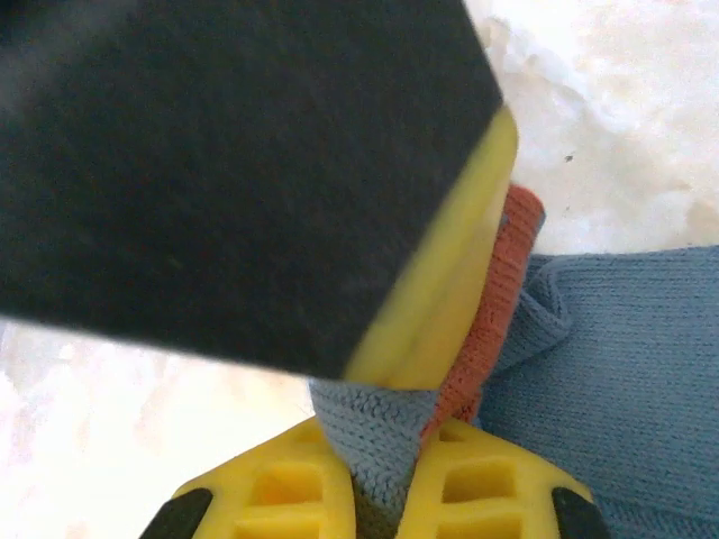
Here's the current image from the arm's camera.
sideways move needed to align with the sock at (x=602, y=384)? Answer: 5.3 centimetres right
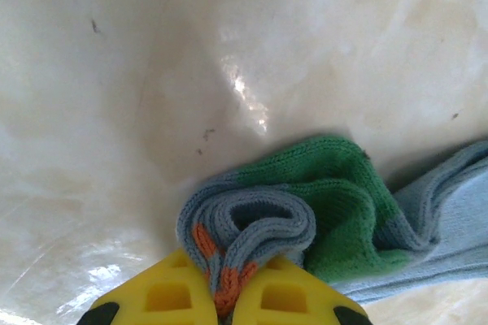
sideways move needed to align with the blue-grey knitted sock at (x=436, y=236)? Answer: 7.0 centimetres right
